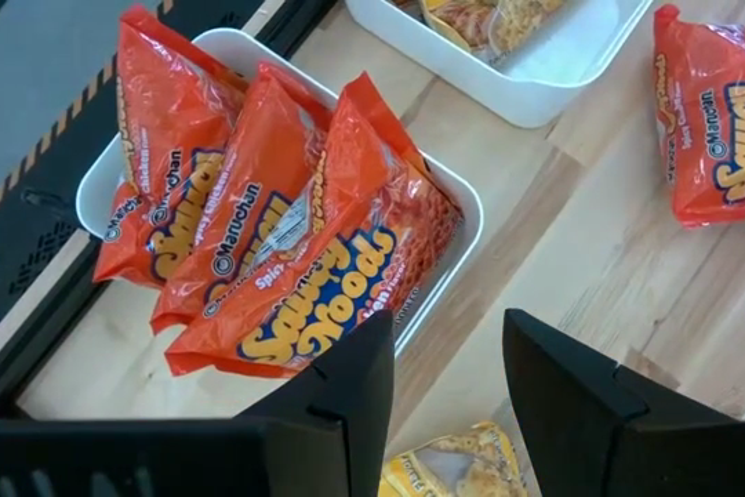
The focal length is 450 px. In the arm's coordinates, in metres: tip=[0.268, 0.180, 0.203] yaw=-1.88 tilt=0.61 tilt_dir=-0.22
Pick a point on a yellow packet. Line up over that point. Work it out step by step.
Yellow packet: at (464, 464)
Where the gripper would land: (440, 358)
Error right in the picture ≈ 0.013 m
Error up in the picture ≈ -0.063 m
Picture right, in the arm's axes = (cos(yaw), sin(yaw)) = (cos(-1.88), sin(-1.88)) = (-0.304, -0.953)
Picture up, in the arm's axes = (-sin(yaw), cos(yaw)) = (0.953, -0.304)
Move = error right × picture right + error up × picture up = 0.013 × (-0.304, -0.953) + (-0.063) × (0.953, -0.304) = (-0.064, 0.007) m
Goal = tip + move = (0.268, 0.180) + (-0.064, 0.007) = (0.204, 0.187) m
Length of the move = √((-0.064)² + 0.007²) = 0.064 m
Already lined up (within 0.02 m)? 0.064 ≥ 0.02, so no
